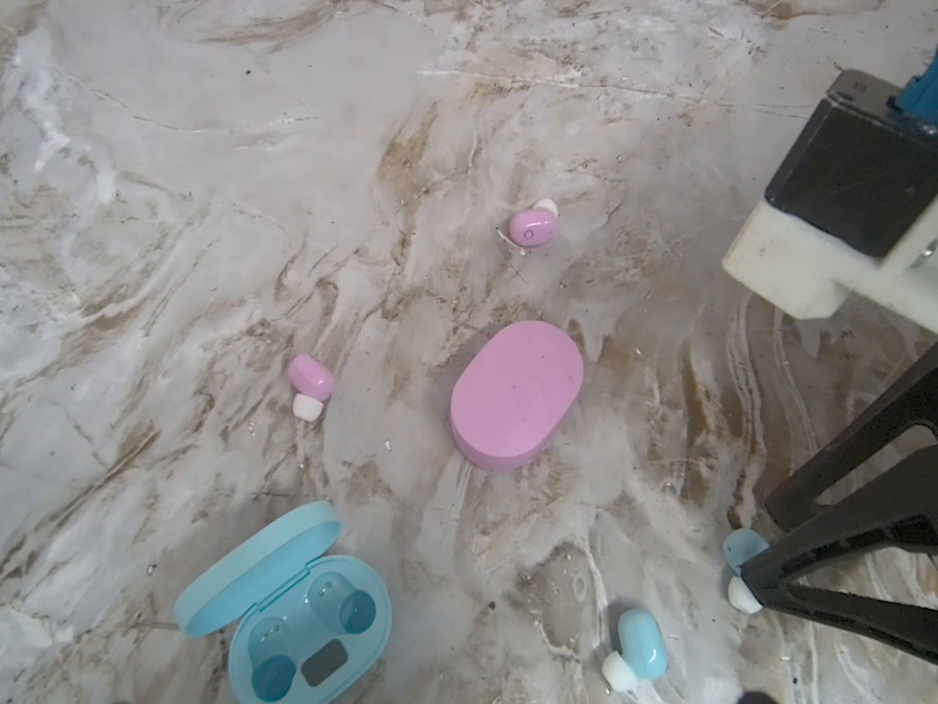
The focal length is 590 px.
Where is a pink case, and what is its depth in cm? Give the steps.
Pixel: (523, 378)
Edges: (469, 458), (560, 330)
Apparent size = √((560 - 469)² + (458 - 330)²) = 157 px
Actual size ≈ 6.1 cm
Distance from the camera = focal length · actual size / apparent size = 590 · 6.1 / 157 = 22.9 cm
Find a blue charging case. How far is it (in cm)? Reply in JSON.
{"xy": [306, 602], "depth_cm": 20.9}
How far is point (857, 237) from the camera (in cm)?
13.9
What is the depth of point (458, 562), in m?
0.229
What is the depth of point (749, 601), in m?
0.217
